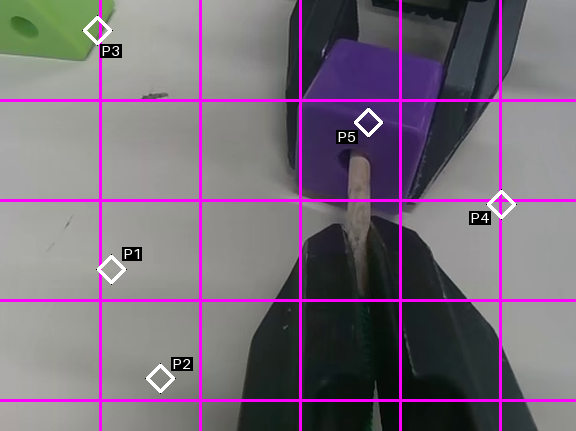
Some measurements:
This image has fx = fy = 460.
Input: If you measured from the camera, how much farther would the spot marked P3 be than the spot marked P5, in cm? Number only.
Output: 5.0
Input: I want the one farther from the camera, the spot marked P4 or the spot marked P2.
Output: spot marked P4
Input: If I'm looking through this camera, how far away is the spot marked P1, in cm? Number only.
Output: 10.3
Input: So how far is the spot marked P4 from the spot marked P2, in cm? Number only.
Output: 8.9
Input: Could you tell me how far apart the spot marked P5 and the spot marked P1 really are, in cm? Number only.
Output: 6.5
